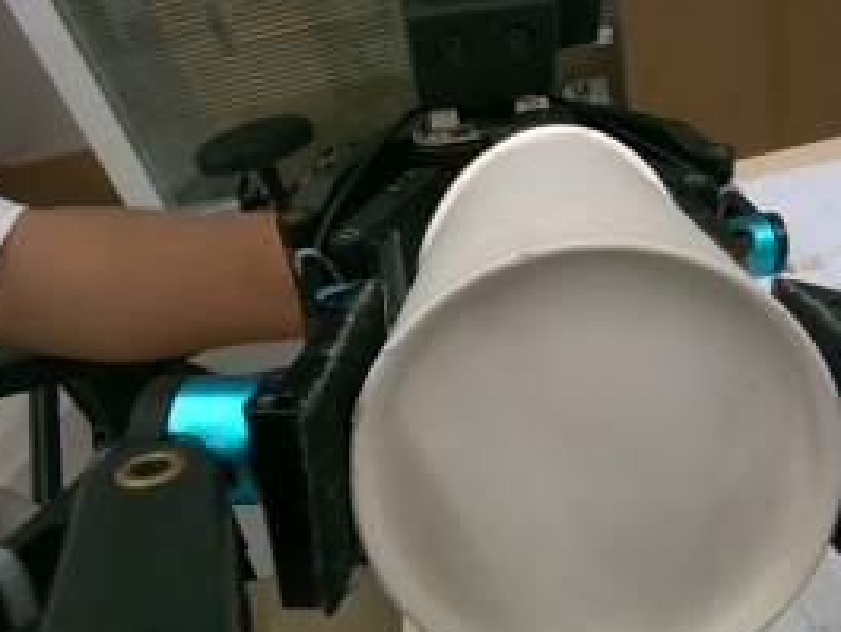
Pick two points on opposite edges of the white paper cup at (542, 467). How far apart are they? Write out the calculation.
True size ≈ 5.5 cm
Opposite edges: (399, 605), (745, 274)
Apparent size = √((745 − 399)² + (605 − 274)²) = 479 px
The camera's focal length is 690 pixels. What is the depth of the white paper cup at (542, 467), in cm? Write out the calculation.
Distance = focal length × true size / apparent size = 690 × 5.5 / 479 = 7.9 cm
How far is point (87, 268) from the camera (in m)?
0.376
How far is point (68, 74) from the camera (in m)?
1.478
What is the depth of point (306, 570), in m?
0.079
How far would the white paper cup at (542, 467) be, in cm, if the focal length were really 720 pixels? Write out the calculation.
Distance = focal length × true size / apparent size = 720 × 5.5 / 479 = 8.3 cm
